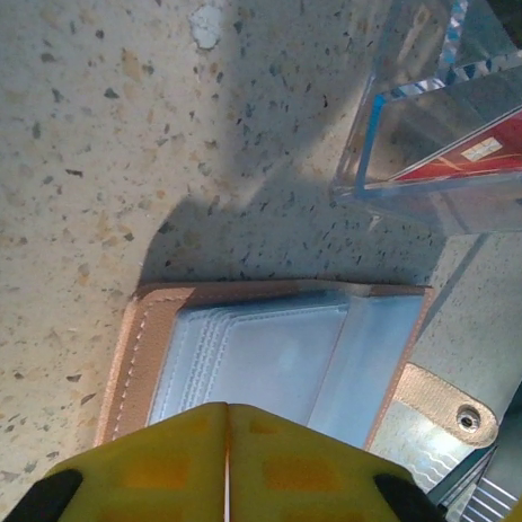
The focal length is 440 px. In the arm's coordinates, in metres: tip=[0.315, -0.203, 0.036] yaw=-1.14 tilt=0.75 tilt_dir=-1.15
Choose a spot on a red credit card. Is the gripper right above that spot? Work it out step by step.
Red credit card: pixel (505, 147)
Going straight down, the gripper lands at: (178, 385)
Error right in the image ≈ 0.089 m
Error up in the image ≈ 0.047 m
Image right, in the arm's axes = (cos(yaw), sin(yaw)) = (cos(-1.14), sin(-1.14)) = (0.418, -0.909)
Image up, in the arm's axes = (-sin(yaw), cos(yaw)) = (0.909, 0.418)
Move = error right × image right + error up × image up = 0.089 × (0.418, -0.909) + 0.047 × (0.909, 0.418) = (0.080, -0.061) m
New position = tip + move = (0.315, -0.203) + (0.080, -0.061) = (0.395, -0.264) m
Distance to move = √(0.080² + (-0.061)²) = 0.101 m
Lined up (within 0.02 m)? 0.101 ≥ 0.02, so no
